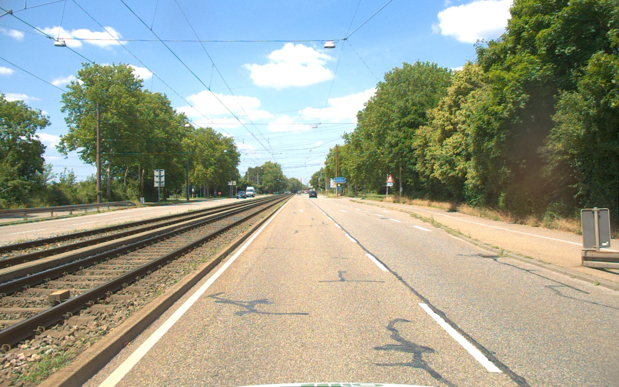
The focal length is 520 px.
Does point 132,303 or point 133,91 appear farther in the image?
point 133,91

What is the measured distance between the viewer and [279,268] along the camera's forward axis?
11.1 metres

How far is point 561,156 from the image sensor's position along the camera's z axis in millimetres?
19126

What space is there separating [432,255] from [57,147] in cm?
6021

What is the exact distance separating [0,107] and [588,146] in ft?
145

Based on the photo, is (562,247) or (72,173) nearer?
(562,247)

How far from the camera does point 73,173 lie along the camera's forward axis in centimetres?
5390

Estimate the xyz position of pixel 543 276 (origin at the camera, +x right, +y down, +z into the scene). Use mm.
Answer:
(4466, 1608, 10146)

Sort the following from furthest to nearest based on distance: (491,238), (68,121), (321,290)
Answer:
(68,121) → (491,238) → (321,290)

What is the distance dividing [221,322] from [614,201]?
14609 mm

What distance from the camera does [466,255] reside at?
44.7 ft

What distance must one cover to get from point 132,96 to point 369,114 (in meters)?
32.2

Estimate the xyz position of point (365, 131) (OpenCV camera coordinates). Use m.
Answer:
(7.23, -8.01, 74.21)

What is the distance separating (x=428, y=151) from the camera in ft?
142

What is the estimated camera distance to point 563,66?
20.3 meters

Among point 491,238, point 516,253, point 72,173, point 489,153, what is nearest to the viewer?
point 516,253

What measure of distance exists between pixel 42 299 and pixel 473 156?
2574 centimetres

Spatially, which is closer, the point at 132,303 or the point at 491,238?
the point at 132,303

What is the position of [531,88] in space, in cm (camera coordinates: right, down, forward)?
(853, -382, 2044)

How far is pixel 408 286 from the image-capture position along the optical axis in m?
9.05

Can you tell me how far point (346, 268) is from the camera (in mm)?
11058

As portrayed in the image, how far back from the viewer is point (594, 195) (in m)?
17.4

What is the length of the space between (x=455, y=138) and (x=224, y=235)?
23.3 metres
